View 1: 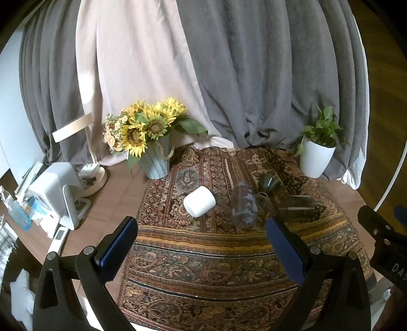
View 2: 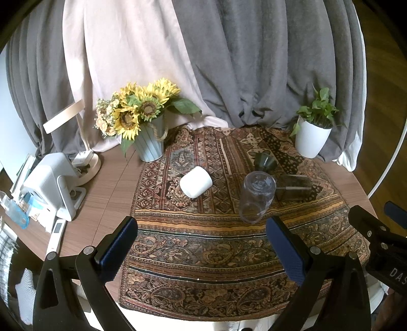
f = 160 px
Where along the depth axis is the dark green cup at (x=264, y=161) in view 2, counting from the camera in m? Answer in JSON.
{"result_m": 0.435}

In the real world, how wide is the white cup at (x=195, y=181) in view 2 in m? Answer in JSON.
{"result_m": 0.079}

